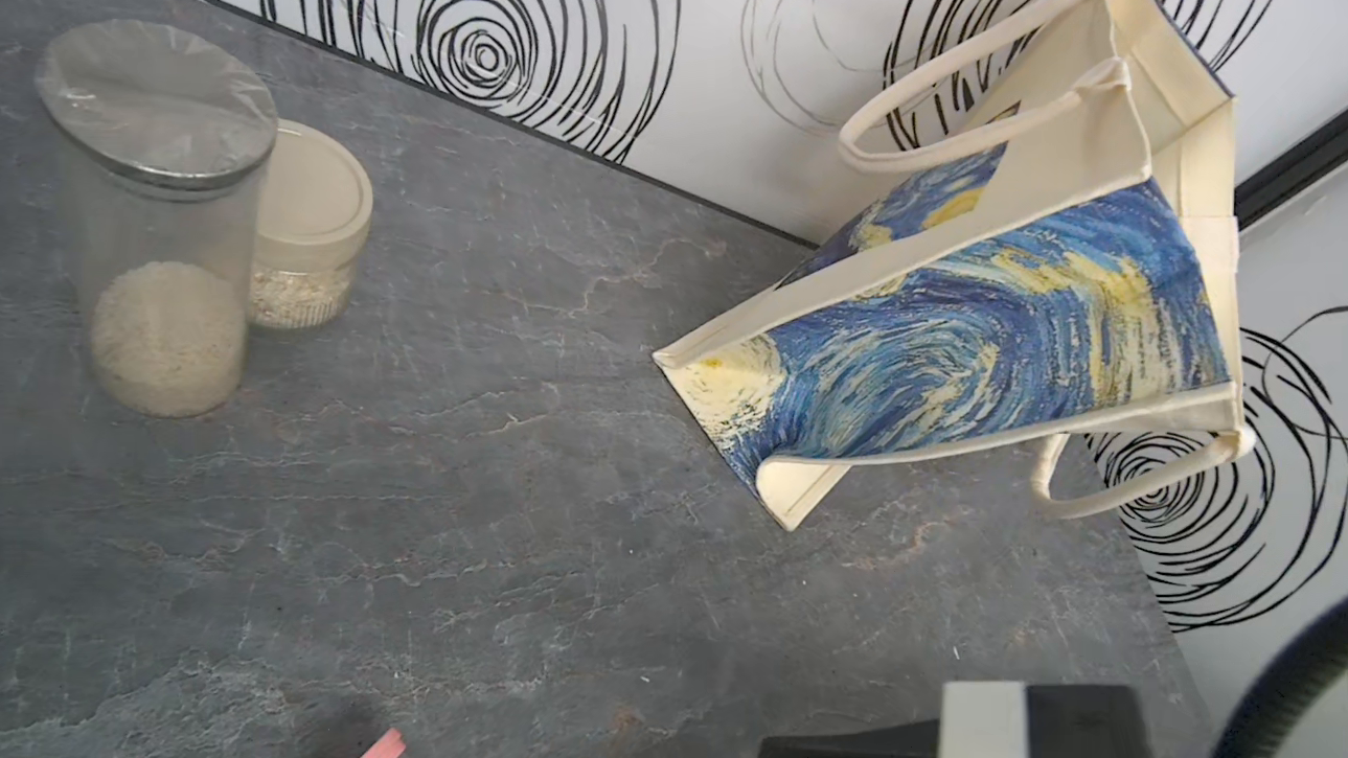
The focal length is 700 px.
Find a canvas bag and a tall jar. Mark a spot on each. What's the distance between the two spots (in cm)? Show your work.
Canvas bag: pixel (1020, 301), depth ≈ 38.7 cm
Tall jar: pixel (162, 110), depth ≈ 23.8 cm
Offset in the image plane ≈ 37.5 cm
Depth offset = 38.7 − 23.8 = 14.9 cm
Straight-line distance = √(offset in the image plane² + depth offset²) = √(37.5² + 14.9²) = 40.4 cm
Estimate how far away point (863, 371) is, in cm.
46.8
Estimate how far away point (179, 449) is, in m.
0.34
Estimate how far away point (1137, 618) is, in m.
0.68
